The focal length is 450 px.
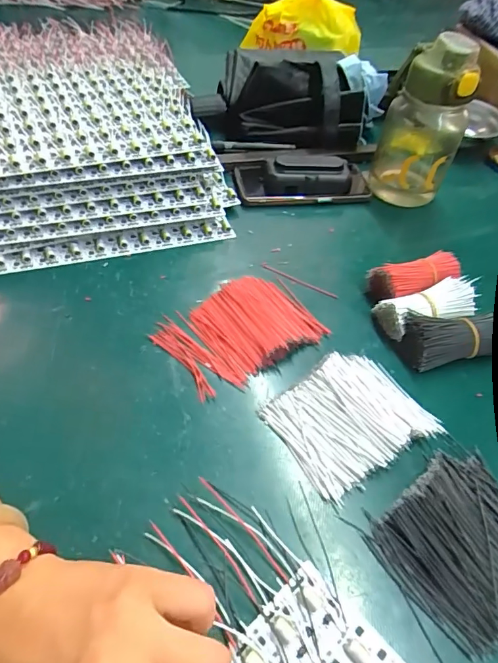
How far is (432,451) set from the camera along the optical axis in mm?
331

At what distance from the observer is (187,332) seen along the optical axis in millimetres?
389

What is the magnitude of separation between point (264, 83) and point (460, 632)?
0.578 m

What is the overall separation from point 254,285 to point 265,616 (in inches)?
10.20

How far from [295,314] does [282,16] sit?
0.550 metres

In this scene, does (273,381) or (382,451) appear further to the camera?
(273,381)

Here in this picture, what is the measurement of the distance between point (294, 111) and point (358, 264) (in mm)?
246

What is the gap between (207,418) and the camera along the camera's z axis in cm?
33.8

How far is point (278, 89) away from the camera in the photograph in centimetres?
56.0

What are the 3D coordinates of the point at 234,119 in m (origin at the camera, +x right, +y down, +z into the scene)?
(-0.019, -0.281, 0.591)

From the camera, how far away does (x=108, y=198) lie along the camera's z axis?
1.463 ft

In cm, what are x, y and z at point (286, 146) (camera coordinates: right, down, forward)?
(4.8, -24.2, 58.4)

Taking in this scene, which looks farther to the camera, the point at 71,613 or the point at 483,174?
the point at 483,174

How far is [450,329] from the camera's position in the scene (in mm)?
374

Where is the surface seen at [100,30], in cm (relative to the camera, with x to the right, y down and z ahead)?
(-27.5, -55.9, 83.0)

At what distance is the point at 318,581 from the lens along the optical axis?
27.1 cm

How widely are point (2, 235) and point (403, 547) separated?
421mm

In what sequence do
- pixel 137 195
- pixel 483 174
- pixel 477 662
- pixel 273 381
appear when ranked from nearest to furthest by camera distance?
pixel 477 662 → pixel 273 381 → pixel 137 195 → pixel 483 174

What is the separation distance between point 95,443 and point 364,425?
0.194 meters

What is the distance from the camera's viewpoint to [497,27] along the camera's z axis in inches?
25.49

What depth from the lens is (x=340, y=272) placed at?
1.501 feet

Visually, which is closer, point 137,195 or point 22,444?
point 22,444

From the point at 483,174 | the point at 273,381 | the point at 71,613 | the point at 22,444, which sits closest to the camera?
the point at 71,613
